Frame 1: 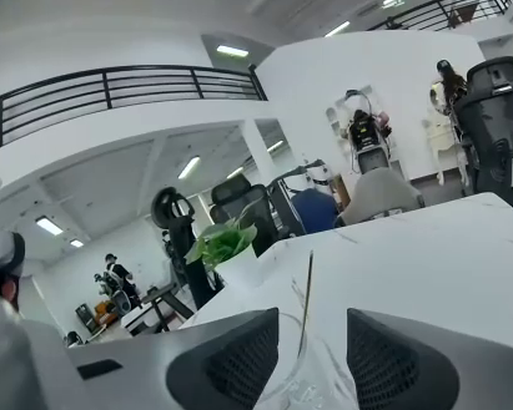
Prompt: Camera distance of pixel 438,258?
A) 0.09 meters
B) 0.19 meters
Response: B

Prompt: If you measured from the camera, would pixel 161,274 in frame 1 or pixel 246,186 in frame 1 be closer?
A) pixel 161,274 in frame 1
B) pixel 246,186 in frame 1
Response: B

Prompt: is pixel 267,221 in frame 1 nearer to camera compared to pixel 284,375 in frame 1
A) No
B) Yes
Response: A

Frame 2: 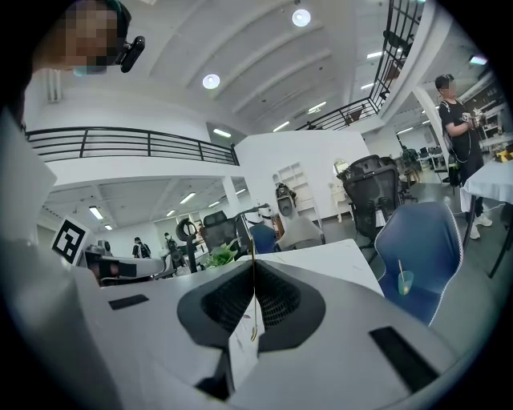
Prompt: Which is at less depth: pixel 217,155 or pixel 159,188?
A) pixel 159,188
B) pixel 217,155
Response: A

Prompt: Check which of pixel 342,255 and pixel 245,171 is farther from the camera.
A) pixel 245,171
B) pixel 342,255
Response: A

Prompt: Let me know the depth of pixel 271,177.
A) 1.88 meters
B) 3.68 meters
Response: B

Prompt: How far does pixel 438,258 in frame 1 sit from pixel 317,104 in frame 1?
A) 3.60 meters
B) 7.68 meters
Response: A

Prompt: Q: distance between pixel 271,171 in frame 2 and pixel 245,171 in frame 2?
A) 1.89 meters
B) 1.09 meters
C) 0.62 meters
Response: B

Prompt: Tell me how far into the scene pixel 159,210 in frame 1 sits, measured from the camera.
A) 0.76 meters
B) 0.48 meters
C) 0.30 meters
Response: A

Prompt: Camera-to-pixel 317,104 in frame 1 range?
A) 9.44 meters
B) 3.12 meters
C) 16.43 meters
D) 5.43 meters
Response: B

